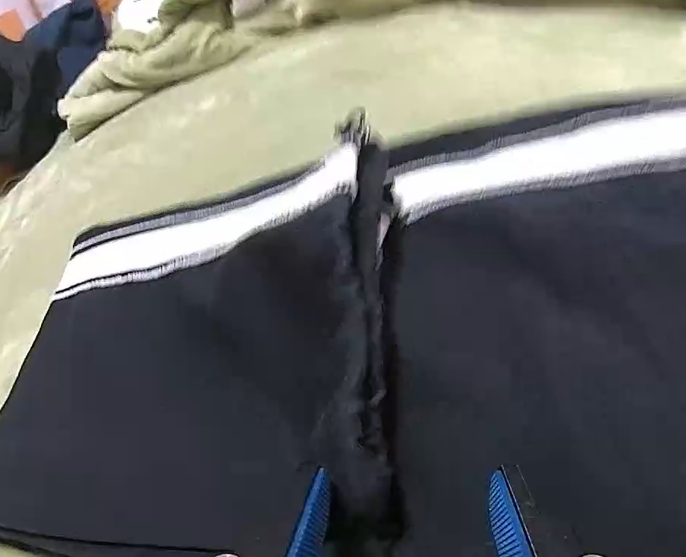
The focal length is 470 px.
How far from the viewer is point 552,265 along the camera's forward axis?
0.194 m

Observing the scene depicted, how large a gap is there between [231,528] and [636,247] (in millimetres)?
212

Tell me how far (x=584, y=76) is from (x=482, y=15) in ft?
0.850

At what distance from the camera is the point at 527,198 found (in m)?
0.225

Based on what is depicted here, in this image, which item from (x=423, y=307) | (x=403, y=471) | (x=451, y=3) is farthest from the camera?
(x=451, y=3)

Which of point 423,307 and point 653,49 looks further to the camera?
point 653,49

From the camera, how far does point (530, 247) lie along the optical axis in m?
0.203

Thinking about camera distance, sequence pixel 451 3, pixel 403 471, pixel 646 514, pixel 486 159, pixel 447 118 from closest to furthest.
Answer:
pixel 646 514 < pixel 403 471 < pixel 486 159 < pixel 447 118 < pixel 451 3

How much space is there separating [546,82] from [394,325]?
29.5 centimetres

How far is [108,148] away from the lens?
649 millimetres

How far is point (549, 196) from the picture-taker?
22.2cm

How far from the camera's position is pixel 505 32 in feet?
1.561

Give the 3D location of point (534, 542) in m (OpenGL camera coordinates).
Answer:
(0.036, -0.050, -0.074)

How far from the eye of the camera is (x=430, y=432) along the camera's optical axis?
0.163m

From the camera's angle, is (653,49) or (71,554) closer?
(71,554)

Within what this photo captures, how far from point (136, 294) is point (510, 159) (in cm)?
23.7

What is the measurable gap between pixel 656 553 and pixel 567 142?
0.223 metres

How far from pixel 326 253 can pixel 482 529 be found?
0.128 m

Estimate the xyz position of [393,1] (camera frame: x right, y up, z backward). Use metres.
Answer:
(0.060, 0.434, -0.632)

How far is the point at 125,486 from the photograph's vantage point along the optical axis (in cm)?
18.8

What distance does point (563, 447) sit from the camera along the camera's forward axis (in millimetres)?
141

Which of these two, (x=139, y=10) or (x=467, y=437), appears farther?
(x=139, y=10)

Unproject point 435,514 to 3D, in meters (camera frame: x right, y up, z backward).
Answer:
(0.030, -0.079, -0.141)
